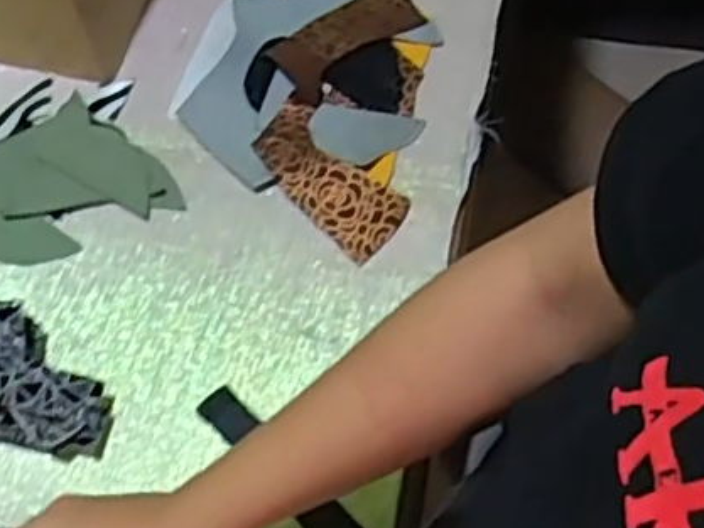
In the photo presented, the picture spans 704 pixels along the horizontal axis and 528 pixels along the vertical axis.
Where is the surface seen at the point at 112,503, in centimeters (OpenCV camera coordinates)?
(-12.2, 12.0, 49.3)

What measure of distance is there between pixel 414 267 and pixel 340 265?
49mm

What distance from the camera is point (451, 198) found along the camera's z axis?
2.141 feet

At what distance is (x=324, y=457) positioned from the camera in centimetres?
43.4

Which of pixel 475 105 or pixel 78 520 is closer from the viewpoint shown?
pixel 78 520

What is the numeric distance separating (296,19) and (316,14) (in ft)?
0.052

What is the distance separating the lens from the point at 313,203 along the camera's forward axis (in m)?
0.651

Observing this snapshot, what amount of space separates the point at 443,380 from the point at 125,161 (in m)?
0.349

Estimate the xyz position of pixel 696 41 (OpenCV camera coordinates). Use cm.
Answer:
(55.1, -36.0, 154.2)

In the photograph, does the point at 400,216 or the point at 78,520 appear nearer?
the point at 78,520

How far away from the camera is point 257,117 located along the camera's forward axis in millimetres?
672

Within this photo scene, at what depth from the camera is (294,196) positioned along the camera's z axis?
655 millimetres

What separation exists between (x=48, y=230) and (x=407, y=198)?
0.810 ft

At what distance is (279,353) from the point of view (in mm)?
616

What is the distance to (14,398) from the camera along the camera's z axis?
562 millimetres

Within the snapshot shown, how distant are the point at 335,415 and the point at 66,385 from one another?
21.7 cm

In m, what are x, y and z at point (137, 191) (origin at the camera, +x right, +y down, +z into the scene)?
(-0.150, -0.051, 0.659)

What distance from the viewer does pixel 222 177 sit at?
663 millimetres

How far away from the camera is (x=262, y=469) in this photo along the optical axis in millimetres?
454

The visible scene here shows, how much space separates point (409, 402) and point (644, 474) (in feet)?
0.603
